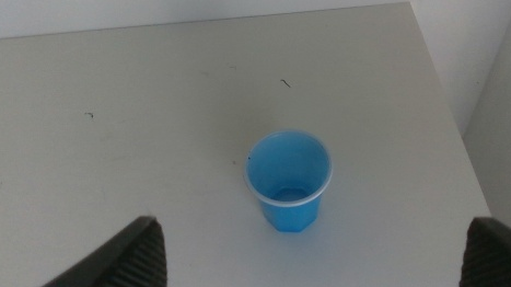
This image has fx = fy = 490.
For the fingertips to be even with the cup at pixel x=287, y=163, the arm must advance 30.2 centimeters.
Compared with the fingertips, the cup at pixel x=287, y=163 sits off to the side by 1.0 centimeters left.
